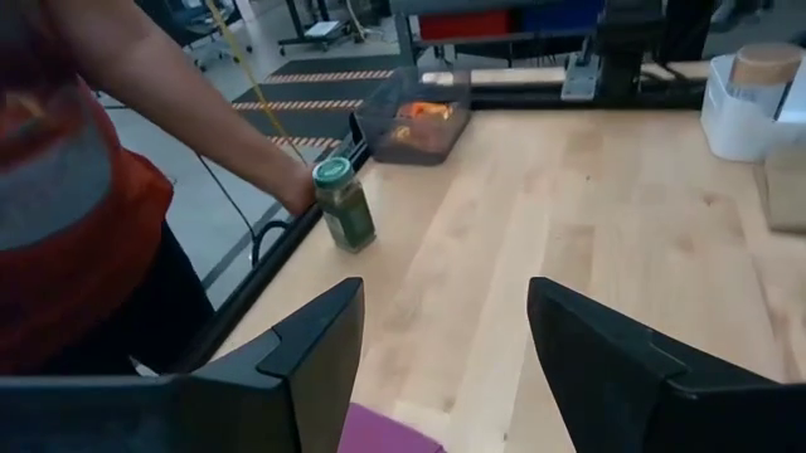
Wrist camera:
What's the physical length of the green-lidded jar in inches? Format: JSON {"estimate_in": 4.4}
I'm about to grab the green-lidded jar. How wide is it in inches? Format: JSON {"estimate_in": 1.9}
